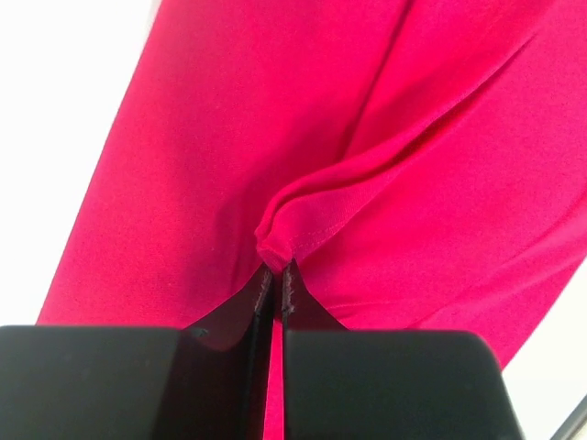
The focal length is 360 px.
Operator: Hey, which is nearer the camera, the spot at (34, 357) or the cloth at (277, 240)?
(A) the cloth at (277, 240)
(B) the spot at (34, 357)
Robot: B
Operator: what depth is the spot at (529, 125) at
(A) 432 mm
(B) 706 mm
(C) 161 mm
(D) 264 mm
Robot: C
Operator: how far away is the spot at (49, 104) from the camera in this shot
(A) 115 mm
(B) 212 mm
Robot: A
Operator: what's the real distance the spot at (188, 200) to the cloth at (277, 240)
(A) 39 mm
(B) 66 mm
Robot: A
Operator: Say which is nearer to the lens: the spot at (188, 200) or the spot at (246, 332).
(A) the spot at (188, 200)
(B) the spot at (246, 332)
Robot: B
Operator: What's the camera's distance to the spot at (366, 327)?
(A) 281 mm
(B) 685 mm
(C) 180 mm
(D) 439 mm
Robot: C
